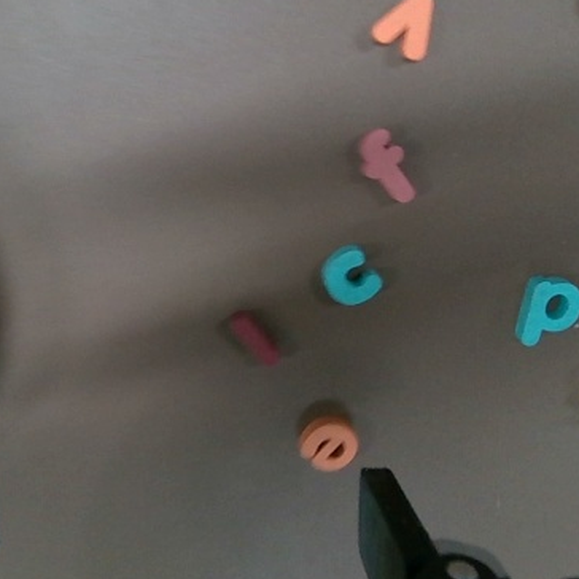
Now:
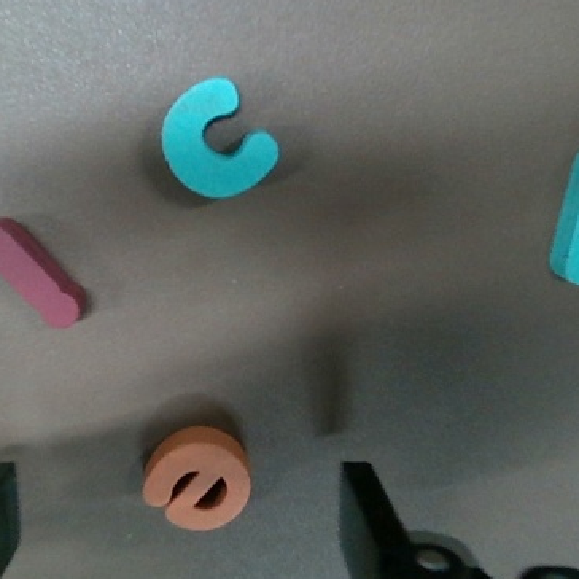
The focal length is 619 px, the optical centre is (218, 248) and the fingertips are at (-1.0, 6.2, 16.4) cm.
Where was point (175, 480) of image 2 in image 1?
[317, 444]
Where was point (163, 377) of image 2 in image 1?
[313, 389]
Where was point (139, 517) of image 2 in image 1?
[294, 464]
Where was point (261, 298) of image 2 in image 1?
[368, 349]
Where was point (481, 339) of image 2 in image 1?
[478, 371]
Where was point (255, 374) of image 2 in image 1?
[361, 387]
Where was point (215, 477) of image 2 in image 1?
[338, 442]
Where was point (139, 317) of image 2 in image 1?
[306, 359]
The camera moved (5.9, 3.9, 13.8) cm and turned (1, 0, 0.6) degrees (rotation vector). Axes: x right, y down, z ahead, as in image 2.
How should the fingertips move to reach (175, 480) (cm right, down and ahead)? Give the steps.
Match in image 1: (317, 444)
Lens distortion: small
Corrected for the turn = (317, 444) rotated by (-1, 0, -0.6) degrees = (320, 455)
Disparity in x = 320 - 175 = 145 px
Pixels from centre = 320 - 218 = 102 px
Depth = (focal length × move right - pixels from centre × move ahead) / disparity = (619 × 5.9 - 102 × 13.8) / 145 = (3652.1 - 1407.6) / 145 = 2244.5 / 145 = 15.5 cm
Right of the camera = (x - centre x) × depth / focal length = (175 - 218) × 15.5 / 619 = -1.1 cm
Down from the camera = (y - centre y) × depth / focal length = (480 - 248) × 15.5 / 619 = 5.8 cm
Offset = (right, down, depth) - fingertips = (-1.1, 5.8, 15.5) - (-1.0, 6.2, 16.4) = (-0.1, -0.4, -0.9) cm
Is that point where the fingertips would close? yes
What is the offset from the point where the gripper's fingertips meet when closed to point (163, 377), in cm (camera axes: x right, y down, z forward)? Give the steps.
Match in image 1: (313, 389)
Lens distortion: small
Corrected for the turn = (313, 389) rotated by (-1, 0, -0.6) degrees = (315, 399)
Disparity in x = 315 - 163 = 152 px
Pixels from centre = 315 - 218 = 97 px
Depth = (focal length × move right - pixels from centre × move ahead) / disparity = (619 × 5.9 - 97 × 13.8) / 152 = (3652.1 - 1338.6) / 152 = 2313.5 / 152 = 15.2 cm
Right of the camera = (x - centre x) × depth / focal length = (163 - 218) × 15.2 / 619 = -1.4 cm
Down from the camera = (y - centre y) × depth / focal length = (377 - 248) × 15.2 / 619 = 3.2 cm
Offset = (right, down, depth) - fingertips = (-1.4, 3.2, 15.2) - (-1.0, 6.2, 16.4) = (-0.4, -3.0, -1.2) cm
Is that point where the fingertips would close? no
